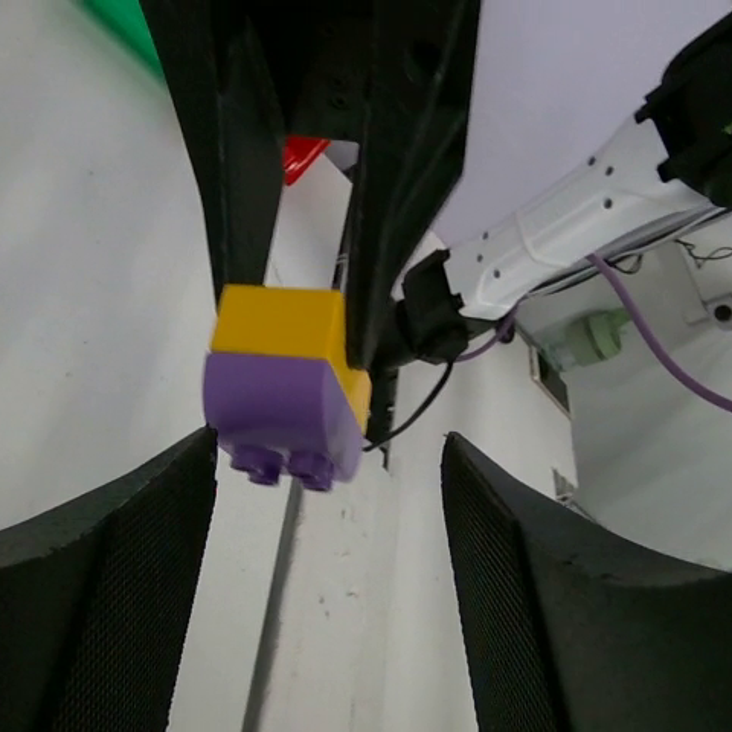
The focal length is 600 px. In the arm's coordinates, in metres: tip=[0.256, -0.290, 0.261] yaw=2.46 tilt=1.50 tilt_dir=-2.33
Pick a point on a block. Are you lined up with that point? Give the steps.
Block: at (284, 389)
Where the gripper would land if it went straight down: (320, 443)
Error right in the picture ≈ -0.016 m
Error up in the picture ≈ 0.007 m
Picture right, in the arm's axes = (cos(yaw), sin(yaw)) = (cos(2.46), sin(2.46)) = (-0.777, 0.630)
Picture up, in the arm's axes = (-sin(yaw), cos(yaw)) = (-0.630, -0.777)
Move = error right × picture right + error up × picture up = -0.016 × (-0.777, 0.630) + 0.007 × (-0.630, -0.777) = (0.008, -0.016) m
Target = tip + move = (0.256, -0.290) + (0.008, -0.016) = (0.264, -0.306) m
Length of the move = √(0.008² + (-0.016)²) = 0.018 m
Lined up (within 0.02 m)? 0.018 < 0.02, so yes
